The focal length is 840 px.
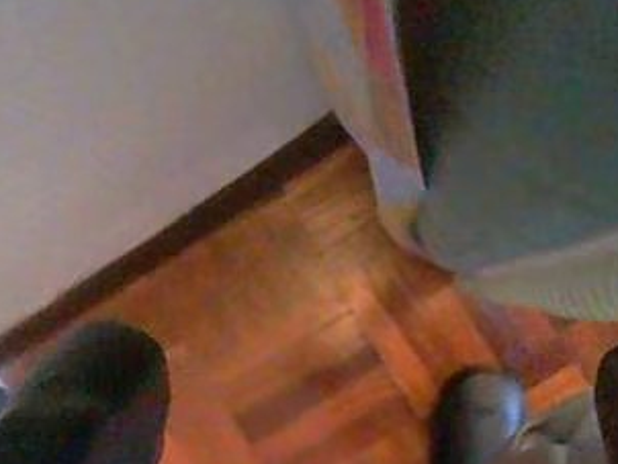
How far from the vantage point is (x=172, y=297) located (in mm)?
682

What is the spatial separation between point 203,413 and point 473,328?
23.1 centimetres

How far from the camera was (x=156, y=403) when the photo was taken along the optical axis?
9.5 cm

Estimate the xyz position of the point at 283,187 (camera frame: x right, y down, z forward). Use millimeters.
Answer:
(-20, -35, 667)

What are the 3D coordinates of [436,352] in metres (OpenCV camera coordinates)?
(0.101, 0.095, 0.651)

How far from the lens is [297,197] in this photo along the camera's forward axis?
666 millimetres

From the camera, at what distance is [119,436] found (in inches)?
3.12

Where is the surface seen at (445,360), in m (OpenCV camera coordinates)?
(0.108, 0.102, 0.651)

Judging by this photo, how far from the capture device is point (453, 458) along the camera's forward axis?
626 mm

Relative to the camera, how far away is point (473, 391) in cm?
62.9

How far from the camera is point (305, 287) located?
667 millimetres

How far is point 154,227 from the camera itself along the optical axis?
1.962 ft

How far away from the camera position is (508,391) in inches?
24.65

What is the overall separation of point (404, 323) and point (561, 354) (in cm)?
12.3

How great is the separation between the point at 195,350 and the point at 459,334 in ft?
0.702

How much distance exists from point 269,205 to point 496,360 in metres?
0.217

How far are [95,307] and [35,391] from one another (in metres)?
0.639
